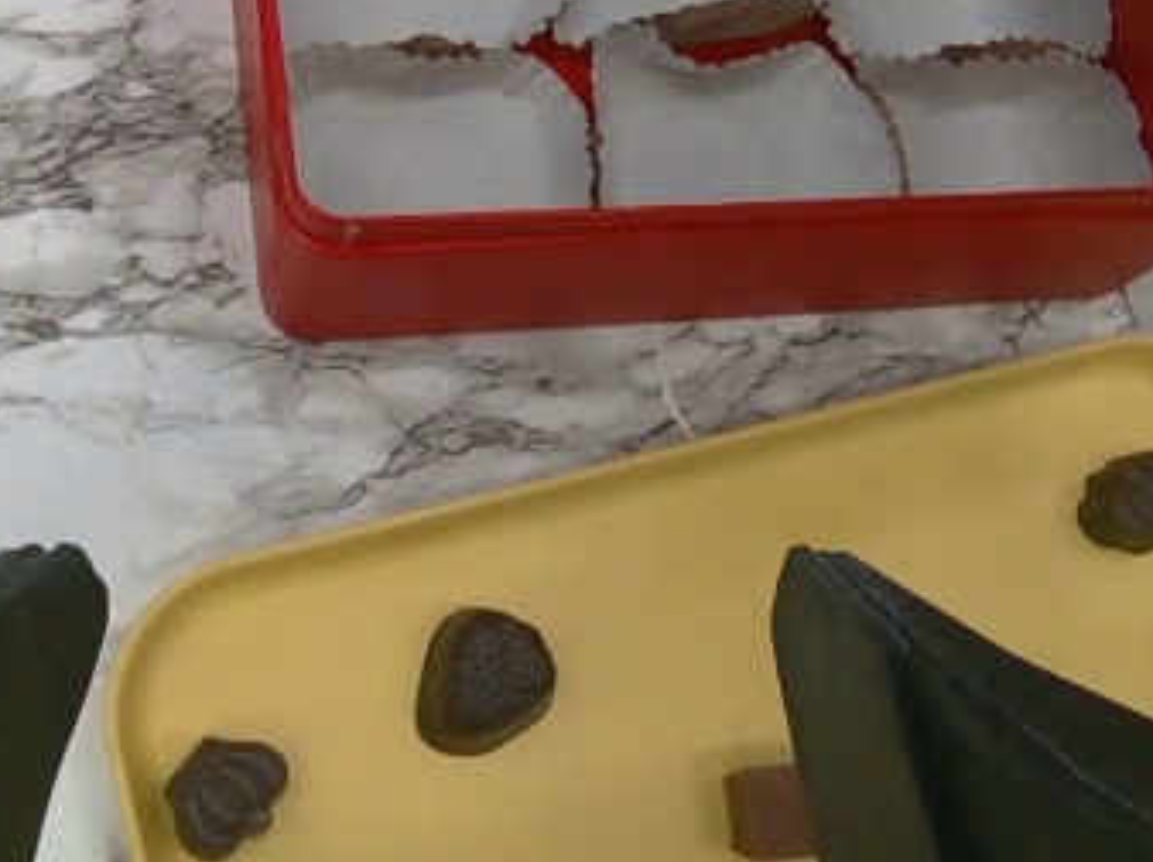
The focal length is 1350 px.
On the screen, to get to the red box located at (412, 275), which vertical direction does the chocolate located at (487, 668) need to take?
=> up
Compared with 0.05 m, is the chocolate located at (487, 668) narrower?
=> yes
